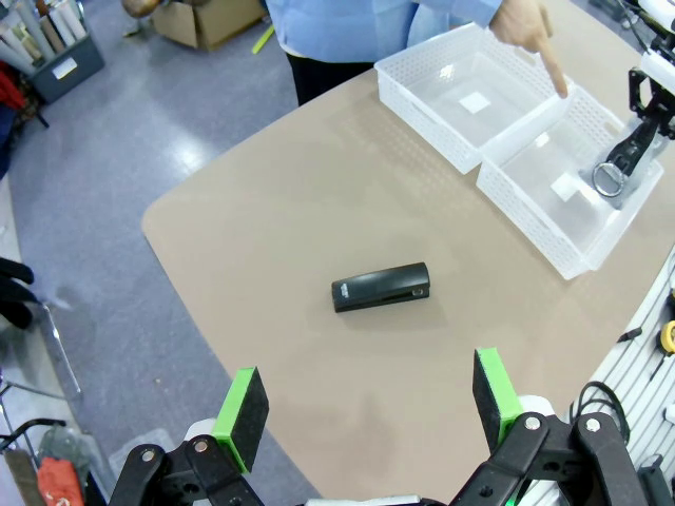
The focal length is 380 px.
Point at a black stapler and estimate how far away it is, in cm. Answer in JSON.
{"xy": [402, 284], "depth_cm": 43.2}
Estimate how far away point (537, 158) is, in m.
0.550
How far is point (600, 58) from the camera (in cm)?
66.9
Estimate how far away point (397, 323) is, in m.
0.463
